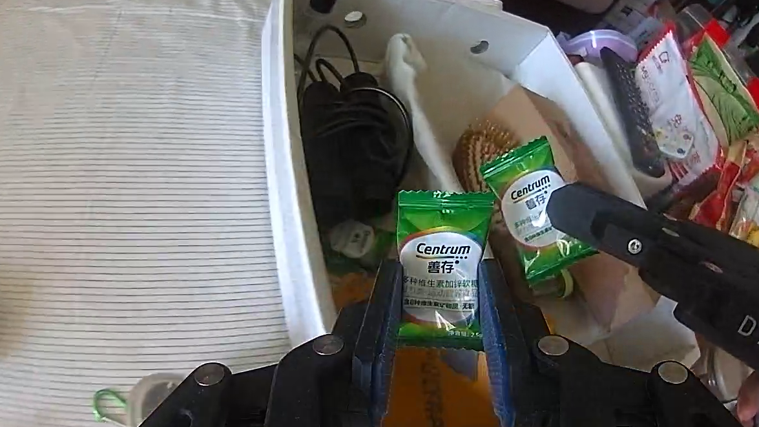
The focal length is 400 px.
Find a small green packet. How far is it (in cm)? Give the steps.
Position in the image: (441, 229)
Edge pixels: (440, 347), (446, 192)
Size in the image = √((446 − 440)² + (347 − 192)²) = 155 px
Physical size ≈ 5.1 cm
Distance from the camera = focal length × physical size ÷ size in the image = 400 × 5.1 ÷ 155 = 13.2 cm
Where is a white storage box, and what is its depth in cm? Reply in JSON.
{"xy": [427, 10], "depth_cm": 36.8}
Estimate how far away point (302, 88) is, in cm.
27.5
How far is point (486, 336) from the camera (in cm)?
10.0
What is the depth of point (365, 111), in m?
0.279
